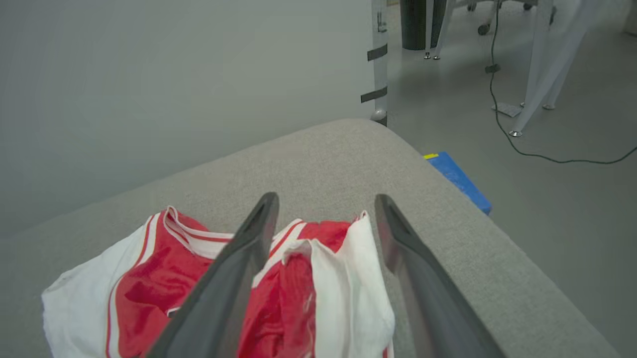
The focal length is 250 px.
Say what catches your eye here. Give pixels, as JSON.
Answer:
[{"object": "bunched garment", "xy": [299, 284]}]

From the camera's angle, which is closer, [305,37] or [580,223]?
[305,37]

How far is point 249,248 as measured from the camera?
0.257ft

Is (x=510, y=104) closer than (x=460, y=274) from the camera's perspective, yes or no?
No

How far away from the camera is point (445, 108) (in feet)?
3.47

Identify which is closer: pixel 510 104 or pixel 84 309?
pixel 84 309

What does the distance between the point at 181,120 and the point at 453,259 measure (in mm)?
544

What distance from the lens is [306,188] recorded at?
0.987 feet

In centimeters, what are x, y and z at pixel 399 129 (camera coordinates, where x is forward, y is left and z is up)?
(100.7, -34.1, 19.8)

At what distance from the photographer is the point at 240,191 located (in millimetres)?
316

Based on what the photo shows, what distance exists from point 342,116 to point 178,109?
36.6 centimetres

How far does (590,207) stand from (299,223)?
2.768ft

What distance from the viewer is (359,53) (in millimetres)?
524

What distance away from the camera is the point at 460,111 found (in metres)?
1.02

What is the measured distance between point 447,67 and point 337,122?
1.22m

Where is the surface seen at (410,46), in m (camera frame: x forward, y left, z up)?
(1.492, -0.574, 0.808)

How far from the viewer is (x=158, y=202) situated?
13.09 inches

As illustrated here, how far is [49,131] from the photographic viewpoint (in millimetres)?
463
